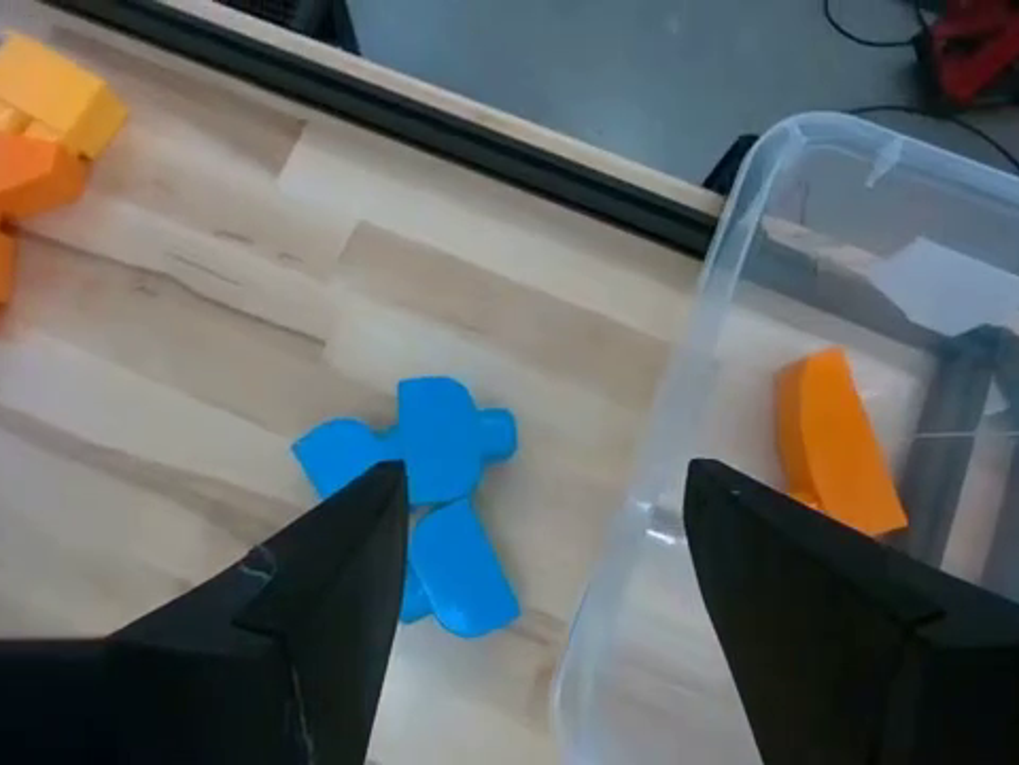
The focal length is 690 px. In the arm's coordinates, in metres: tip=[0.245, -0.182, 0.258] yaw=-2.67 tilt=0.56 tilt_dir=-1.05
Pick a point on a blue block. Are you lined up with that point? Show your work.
Blue block: at (451, 553)
Going straight down, the gripper lands at: (533, 513)
Error right in the picture ~ -0.042 m
Error up in the picture ~ -0.020 m
Picture right, in the arm's axes = (cos(yaw), sin(yaw)) = (cos(-2.67), sin(-2.67)) = (-0.891, -0.454)
Picture up, in the arm's axes = (-sin(yaw), cos(yaw)) = (0.454, -0.891)
Move = error right * picture right + error up * picture up = -0.042 * (-0.891, -0.454) + (-0.020) * (0.454, -0.891) = (0.028, 0.037) m
Goal = tip + move = (0.245, -0.182) + (0.028, 0.037) = (0.273, -0.145) m
Distance to move = sqrt(0.028**2 + 0.037**2) = 0.046 m
Lined up (within 0.02 m)? 0.046 >= 0.02, so no
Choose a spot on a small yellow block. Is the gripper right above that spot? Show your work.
Small yellow block: at (30, 83)
Going straight down, the gripper lands at: (533, 513)
Error right in the picture ~ -0.279 m
Error up in the picture ~ 0.232 m
Picture right, in the arm's axes = (cos(yaw), sin(yaw)) = (cos(-2.67), sin(-2.67)) = (-0.891, -0.454)
Picture up, in the arm's axes = (-sin(yaw), cos(yaw)) = (0.454, -0.891)
Move = error right * picture right + error up * picture up = -0.279 * (-0.891, -0.454) + 0.232 * (0.454, -0.891) = (0.354, -0.080) m
Goal = tip + move = (0.245, -0.182) + (0.354, -0.080) = (0.599, -0.262) m
Distance to move = sqrt(0.354**2 + (-0.080)**2) = 0.363 m
Lined up (within 0.02 m)? 0.363 >= 0.02, so no
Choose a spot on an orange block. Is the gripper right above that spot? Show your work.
Orange block: at (833, 460)
Going straight down, the gripper lands at: (533, 513)
Error right in the picture ~ 0.151 m
Error up in the picture ~ 0.026 m
Picture right, in the arm's axes = (cos(yaw), sin(yaw)) = (cos(-2.67), sin(-2.67)) = (-0.891, -0.454)
Picture up, in the arm's axes = (-sin(yaw), cos(yaw)) = (0.454, -0.891)
Move = error right * picture right + error up * picture up = 0.151 * (-0.891, -0.454) + 0.026 * (0.454, -0.891) = (-0.123, -0.092) m
Goal = tip + move = (0.245, -0.182) + (-0.123, -0.092) = (0.122, -0.274) m
Distance to move = sqrt((-0.123)**2 + (-0.092)**2) = 0.154 m
Lined up (within 0.02 m)? 0.154 >= 0.02, so no
